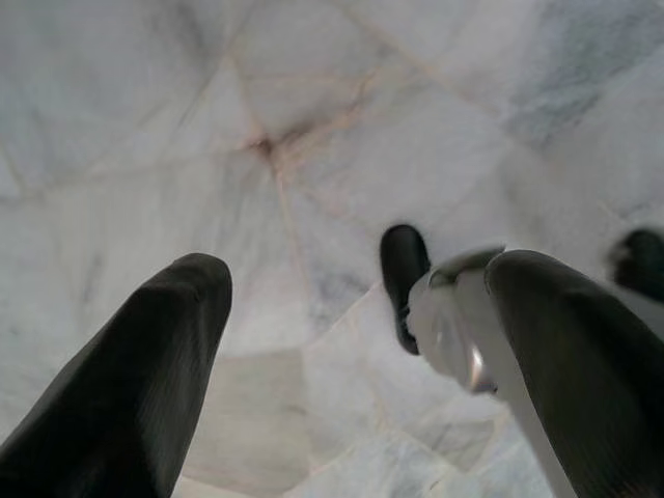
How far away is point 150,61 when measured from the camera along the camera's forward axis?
0.607 meters

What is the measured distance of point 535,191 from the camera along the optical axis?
1.995ft

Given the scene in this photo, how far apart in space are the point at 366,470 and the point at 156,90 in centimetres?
66.8

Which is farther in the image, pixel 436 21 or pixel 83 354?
pixel 436 21

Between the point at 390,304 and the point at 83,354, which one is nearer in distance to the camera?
the point at 83,354

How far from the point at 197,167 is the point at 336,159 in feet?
0.677

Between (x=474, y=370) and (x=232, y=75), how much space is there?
1.717 feet

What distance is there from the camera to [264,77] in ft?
1.976

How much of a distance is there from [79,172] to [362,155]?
16.81 inches

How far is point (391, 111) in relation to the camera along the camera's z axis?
1.970 ft

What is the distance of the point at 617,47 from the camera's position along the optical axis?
58.0cm

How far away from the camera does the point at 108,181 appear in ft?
2.076

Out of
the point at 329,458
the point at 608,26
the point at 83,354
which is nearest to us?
the point at 83,354

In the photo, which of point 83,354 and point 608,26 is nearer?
point 83,354

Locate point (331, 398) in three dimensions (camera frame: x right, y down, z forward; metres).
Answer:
(-0.006, 0.237, 0.662)

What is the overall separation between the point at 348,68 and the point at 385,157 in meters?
0.135

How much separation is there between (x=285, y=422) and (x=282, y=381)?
0.231 ft

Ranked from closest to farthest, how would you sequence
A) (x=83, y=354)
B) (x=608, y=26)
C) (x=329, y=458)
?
(x=83, y=354)
(x=608, y=26)
(x=329, y=458)

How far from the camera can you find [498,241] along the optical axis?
2.033 ft

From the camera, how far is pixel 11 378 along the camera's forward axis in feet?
2.262

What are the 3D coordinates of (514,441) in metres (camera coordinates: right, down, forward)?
(0.279, 0.302, 0.655)

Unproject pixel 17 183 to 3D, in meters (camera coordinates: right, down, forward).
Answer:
(-0.486, -0.100, 0.640)

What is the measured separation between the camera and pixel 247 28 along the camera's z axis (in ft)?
1.951
